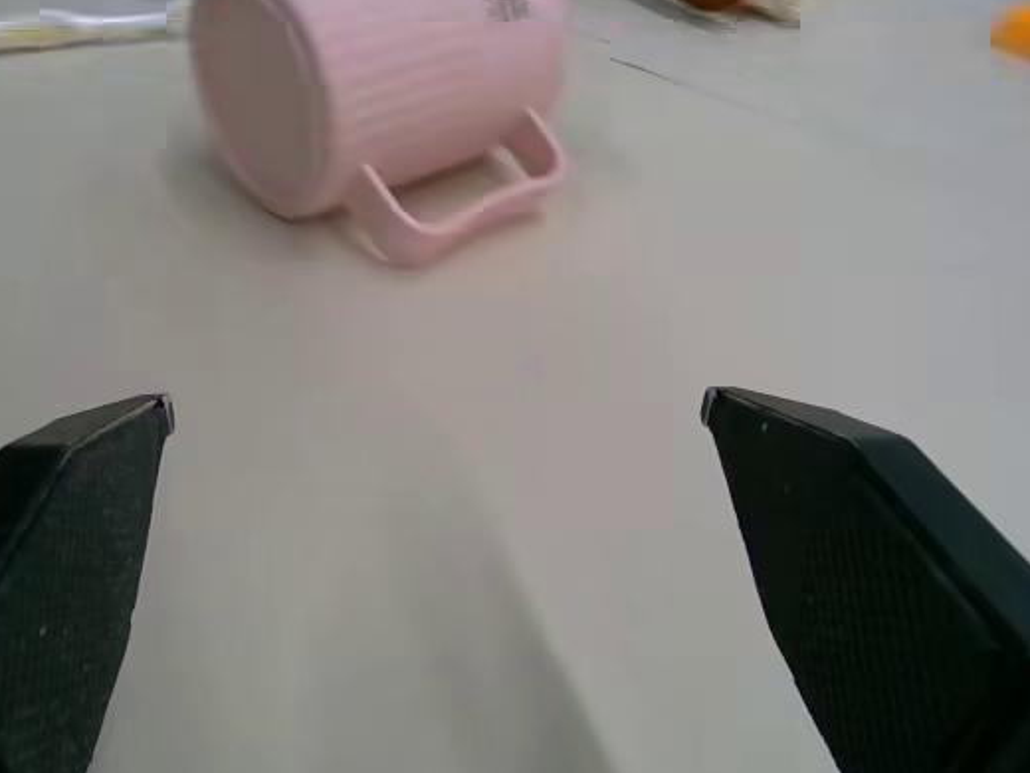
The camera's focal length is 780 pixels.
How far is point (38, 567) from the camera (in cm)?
6.6
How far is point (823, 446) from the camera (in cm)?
7.6
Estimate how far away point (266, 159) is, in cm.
24.0
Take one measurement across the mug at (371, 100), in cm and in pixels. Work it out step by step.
Actual size: about 11.3 cm
Edge pixels: (217, 136), (562, 57)
Size in the image = sqrt((562 - 217)^2 + (136 - 57)^2) = 354 px
